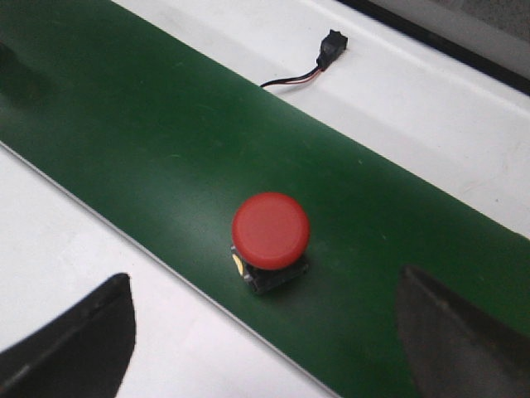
Query: In this image, is the small black plug narrower than 1 cm?
Result: No.
Query: Let's figure out how wide the red button is.
Result: 4.0 cm.
Query: What depth would a depth sensor at the camera report for the small black plug?
Result: 40.2 cm.
Query: What distance separates the red button from the camera?
Result: 21.1 cm.
